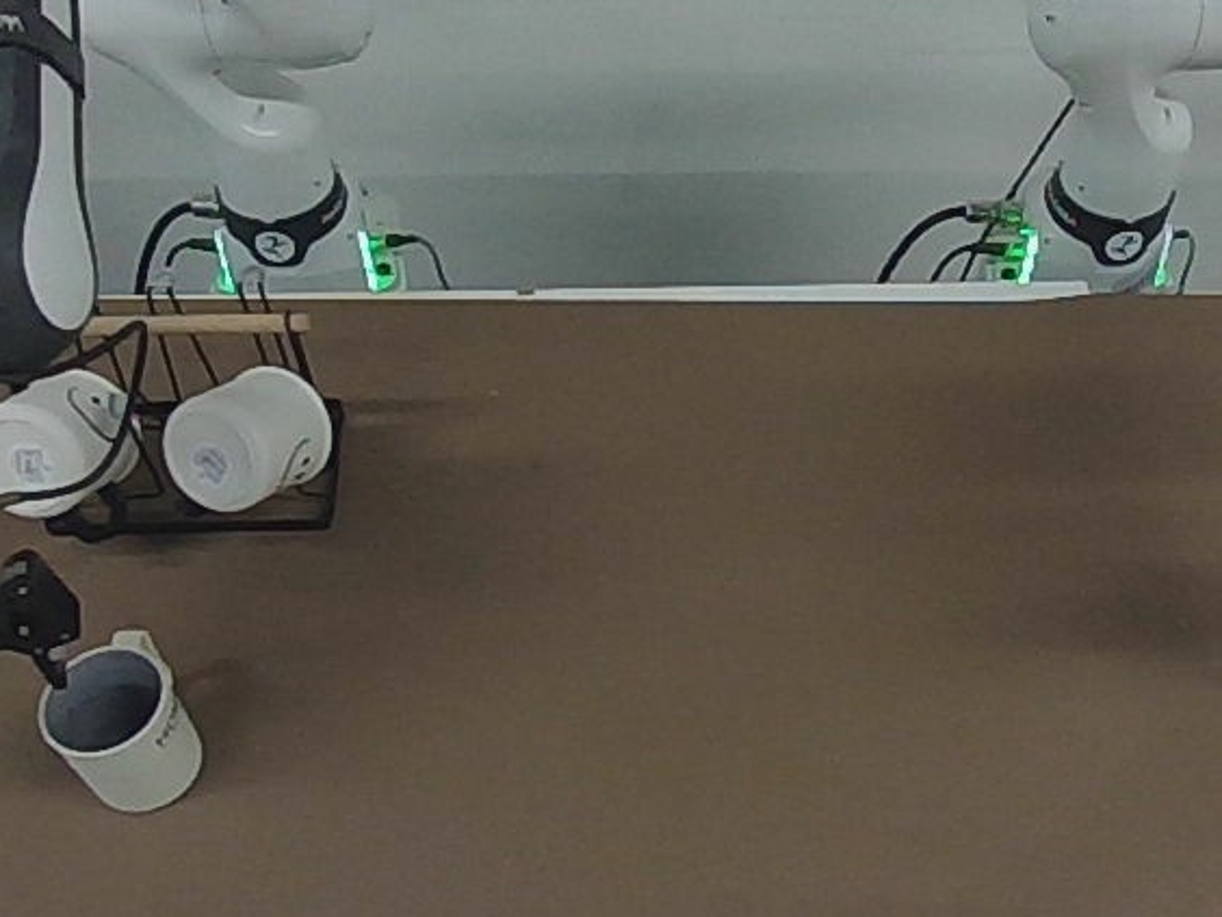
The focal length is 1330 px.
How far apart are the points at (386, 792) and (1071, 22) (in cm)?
83.1
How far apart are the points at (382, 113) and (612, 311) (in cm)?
74.3
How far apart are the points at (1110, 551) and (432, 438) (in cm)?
57.7
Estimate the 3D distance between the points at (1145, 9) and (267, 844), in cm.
95.4
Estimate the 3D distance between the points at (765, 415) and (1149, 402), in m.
0.340
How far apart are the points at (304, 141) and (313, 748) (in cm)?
58.1
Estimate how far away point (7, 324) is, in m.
0.633
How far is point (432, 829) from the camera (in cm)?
93.3
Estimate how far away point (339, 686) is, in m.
0.998
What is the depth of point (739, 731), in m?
0.987
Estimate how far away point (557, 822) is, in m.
0.941
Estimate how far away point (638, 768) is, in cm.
96.5
